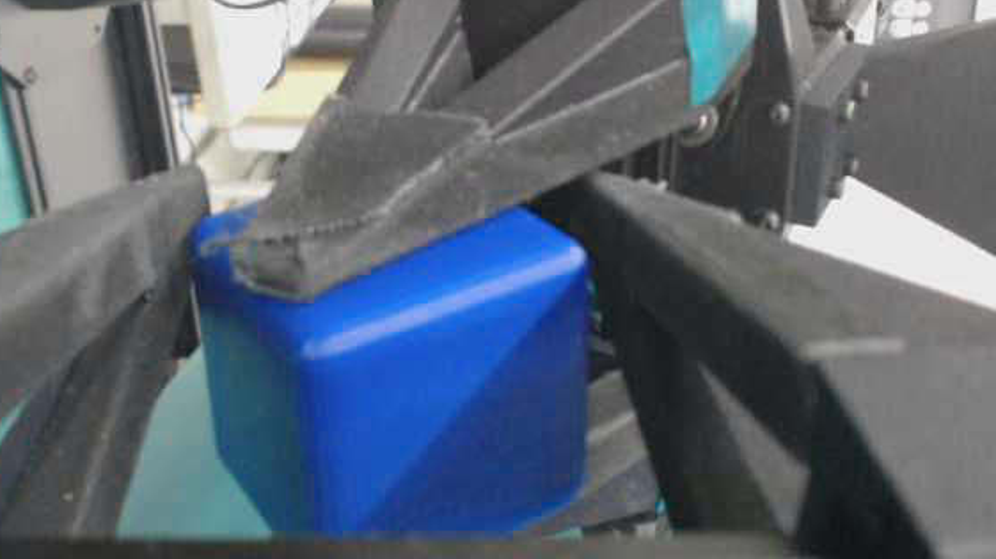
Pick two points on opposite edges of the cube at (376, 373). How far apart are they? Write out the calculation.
Real size ≈ 4.8 cm
Edge pixels: (210, 375), (587, 372)
Size in the image = √((587 - 210)² + (375 - 372)²) = 377 px
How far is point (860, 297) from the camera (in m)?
0.099
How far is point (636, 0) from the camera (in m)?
0.162
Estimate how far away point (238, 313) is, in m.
0.136
